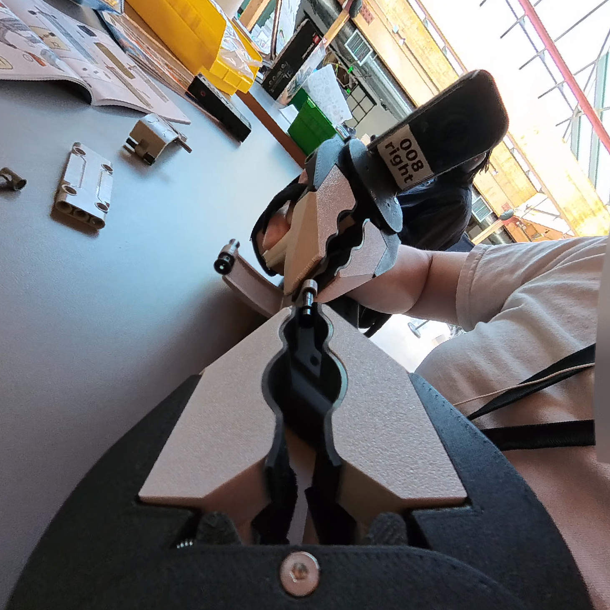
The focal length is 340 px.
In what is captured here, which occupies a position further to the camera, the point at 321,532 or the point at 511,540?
the point at 321,532

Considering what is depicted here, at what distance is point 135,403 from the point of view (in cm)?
14.2

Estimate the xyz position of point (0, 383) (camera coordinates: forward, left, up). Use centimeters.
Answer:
(11.3, 10.3, -2.8)

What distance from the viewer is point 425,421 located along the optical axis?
7.7 cm

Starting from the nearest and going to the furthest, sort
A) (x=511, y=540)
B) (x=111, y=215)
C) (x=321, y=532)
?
(x=511, y=540) → (x=321, y=532) → (x=111, y=215)

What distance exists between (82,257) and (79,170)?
6.8 cm

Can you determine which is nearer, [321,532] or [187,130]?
[321,532]

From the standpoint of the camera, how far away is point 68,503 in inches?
2.39

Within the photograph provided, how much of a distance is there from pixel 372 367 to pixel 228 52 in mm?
761

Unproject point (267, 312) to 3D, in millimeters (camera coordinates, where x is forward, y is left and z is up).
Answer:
(161, 18, -5)

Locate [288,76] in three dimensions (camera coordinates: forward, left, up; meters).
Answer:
(1.392, 0.062, 0.854)

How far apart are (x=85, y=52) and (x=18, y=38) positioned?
0.109 metres

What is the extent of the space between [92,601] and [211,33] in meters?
0.784

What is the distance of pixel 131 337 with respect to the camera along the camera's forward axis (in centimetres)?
16.5

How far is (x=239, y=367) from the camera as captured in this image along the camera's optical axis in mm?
97

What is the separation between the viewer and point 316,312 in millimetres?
128

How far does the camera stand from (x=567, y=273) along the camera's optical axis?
31.1cm

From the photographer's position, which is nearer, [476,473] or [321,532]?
[476,473]

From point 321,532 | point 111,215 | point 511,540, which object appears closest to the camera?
point 511,540

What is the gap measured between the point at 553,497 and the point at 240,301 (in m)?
0.243

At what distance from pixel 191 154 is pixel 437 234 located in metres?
1.053

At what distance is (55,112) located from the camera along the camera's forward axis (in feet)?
0.820

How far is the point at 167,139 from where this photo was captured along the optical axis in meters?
0.302
